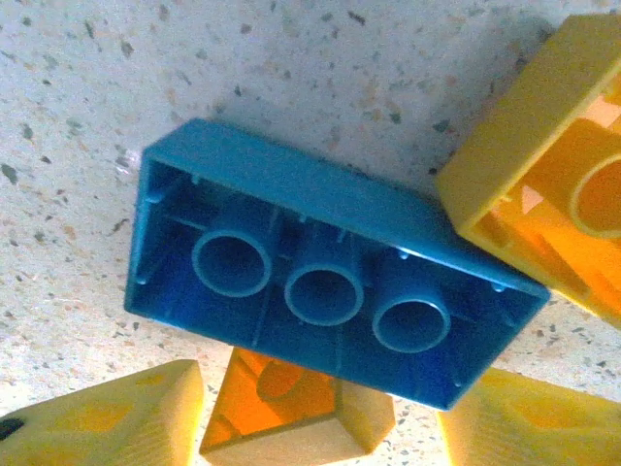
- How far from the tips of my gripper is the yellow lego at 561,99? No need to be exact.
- Roughly 8 cm.
